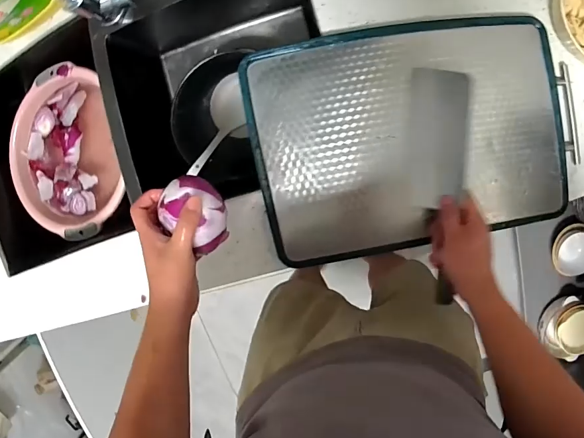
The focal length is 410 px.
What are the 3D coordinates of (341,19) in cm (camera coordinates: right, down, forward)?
(5.7, -26.7, 49.4)

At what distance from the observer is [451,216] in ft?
1.49

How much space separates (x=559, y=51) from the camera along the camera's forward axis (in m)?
0.46

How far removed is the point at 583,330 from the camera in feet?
3.39

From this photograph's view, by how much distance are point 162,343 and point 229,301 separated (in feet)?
3.55

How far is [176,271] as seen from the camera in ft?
1.30

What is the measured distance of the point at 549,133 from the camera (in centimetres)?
47.2

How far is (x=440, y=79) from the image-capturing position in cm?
45.4

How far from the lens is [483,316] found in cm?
40.0

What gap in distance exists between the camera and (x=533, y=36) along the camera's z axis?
44.2 cm

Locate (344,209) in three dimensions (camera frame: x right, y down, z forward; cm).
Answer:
(6.8, -1.2, 52.4)

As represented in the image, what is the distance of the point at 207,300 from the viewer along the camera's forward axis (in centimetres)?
145.2

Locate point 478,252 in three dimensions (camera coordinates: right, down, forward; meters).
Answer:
(0.216, 0.038, 0.437)

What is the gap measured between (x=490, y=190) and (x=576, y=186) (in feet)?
0.51

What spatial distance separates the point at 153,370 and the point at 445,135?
0.42 meters

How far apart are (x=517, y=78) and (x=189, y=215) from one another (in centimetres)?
44.4
